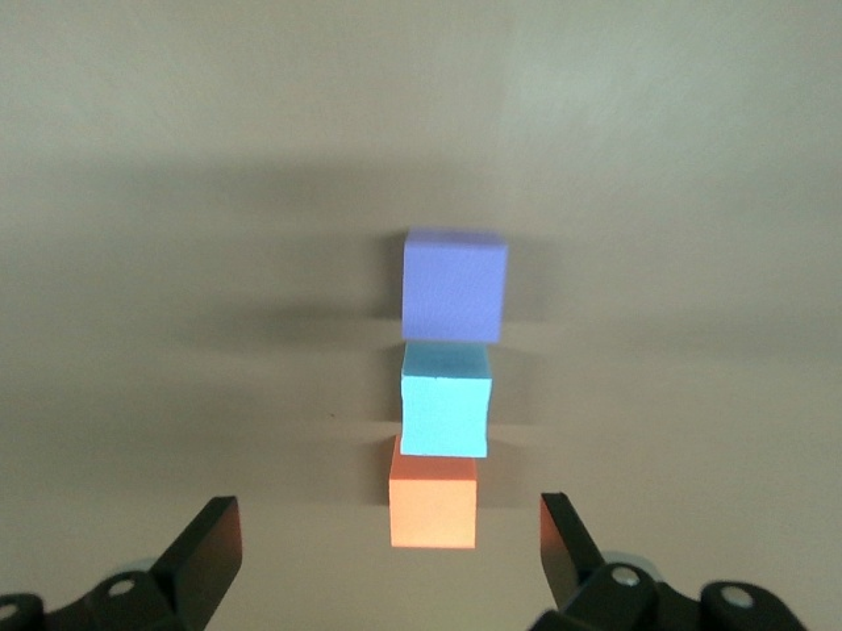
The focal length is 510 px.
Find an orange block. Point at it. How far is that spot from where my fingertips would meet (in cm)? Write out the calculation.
Where the fingertips would meet: pixel (390, 502), depth ~ 16.4 cm
Orange block: pixel (430, 487), depth ~ 35.5 cm
Ahead = object depth - fingertip depth = 35.5 - 16.4 = 19.1 cm
Right of the fingertips ~ 1.5 cm
Down from the fingertips ~ 5.9 cm
Total distance = sqrt(ahead**2 + right**2 + down**2) = sqrt(19.1**2 + 1.5**2 + 5.9**2) = 20.0 cm
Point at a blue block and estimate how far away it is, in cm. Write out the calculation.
Position in the image: (454, 268)
Edges: (402, 283), (502, 288)
Apparent span = sqrt((502 - 402)**2 + (288 - 283)**2) = 100 px
Physical span ~ 5.9 cm
Distance from the camera = focal length * physical span / apparent span = 510 * 5.9 / 100 = 30.1 cm
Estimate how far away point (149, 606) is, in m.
0.096
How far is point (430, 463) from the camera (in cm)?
37.4
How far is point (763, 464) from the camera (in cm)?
41.0
